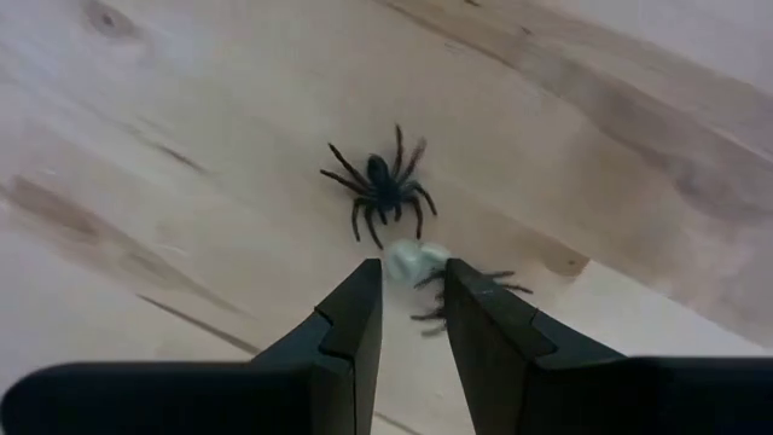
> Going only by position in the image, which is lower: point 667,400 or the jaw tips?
Point 667,400 is lower in the image.
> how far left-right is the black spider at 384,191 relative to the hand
Probably 0.4 in to the left.
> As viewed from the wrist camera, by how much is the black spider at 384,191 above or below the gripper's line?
Shift 0.9 in up to line up.
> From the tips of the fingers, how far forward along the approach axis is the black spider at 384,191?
Close to 0.5 in.
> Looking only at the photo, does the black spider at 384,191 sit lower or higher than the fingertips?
The black spider at 384,191 is higher in the photo.
